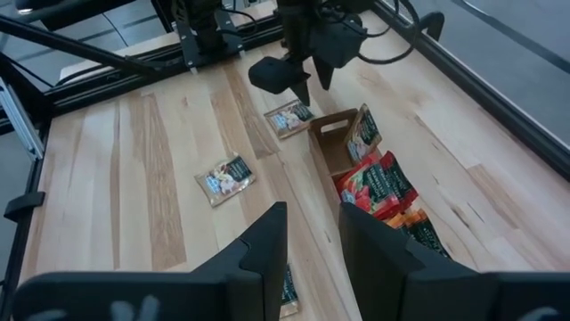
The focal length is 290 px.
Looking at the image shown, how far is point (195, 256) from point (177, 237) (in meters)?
0.041

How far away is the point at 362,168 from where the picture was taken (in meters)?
0.345

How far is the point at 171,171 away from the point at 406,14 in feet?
1.824

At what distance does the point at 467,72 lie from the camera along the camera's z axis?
471mm

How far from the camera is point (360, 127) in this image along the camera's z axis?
38.7cm

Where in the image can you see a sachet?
[287, 287]

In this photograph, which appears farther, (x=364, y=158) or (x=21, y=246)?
(x=21, y=246)

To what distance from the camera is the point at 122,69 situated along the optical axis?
566 mm

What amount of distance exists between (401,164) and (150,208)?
0.372m

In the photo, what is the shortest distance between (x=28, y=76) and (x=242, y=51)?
16.94 inches

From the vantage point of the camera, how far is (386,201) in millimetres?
315

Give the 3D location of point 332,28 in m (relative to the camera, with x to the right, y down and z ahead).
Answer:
(0.056, -0.163, 0.351)

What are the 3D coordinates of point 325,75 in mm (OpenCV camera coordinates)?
(62, -139, 461)

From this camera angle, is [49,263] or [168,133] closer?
[49,263]

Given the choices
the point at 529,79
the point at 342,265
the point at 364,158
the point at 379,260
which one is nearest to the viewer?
the point at 379,260

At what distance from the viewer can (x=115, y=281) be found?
3.5cm

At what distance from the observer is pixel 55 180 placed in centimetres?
48.7

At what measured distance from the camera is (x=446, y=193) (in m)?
0.379
